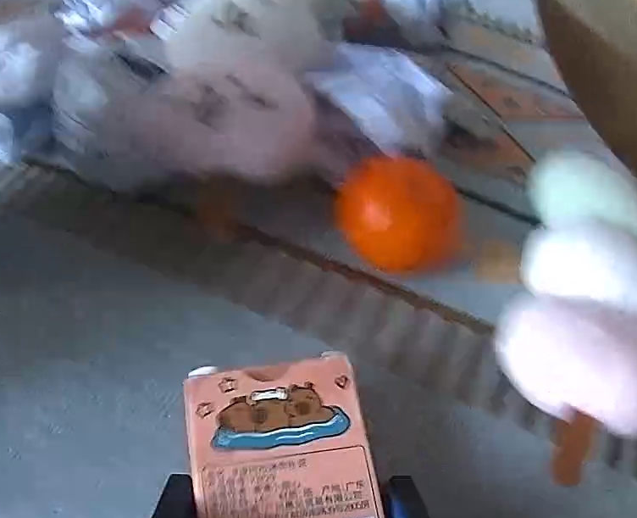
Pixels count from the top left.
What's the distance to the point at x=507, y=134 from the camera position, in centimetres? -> It's 22.4 centimetres away.
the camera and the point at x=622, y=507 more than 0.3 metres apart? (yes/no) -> No.
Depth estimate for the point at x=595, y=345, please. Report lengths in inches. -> 4.5 inches, roughly.
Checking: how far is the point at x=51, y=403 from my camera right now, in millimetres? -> 125 millimetres.
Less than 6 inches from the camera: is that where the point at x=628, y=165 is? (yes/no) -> No.
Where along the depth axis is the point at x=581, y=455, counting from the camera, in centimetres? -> Roughly 11.8 centimetres.
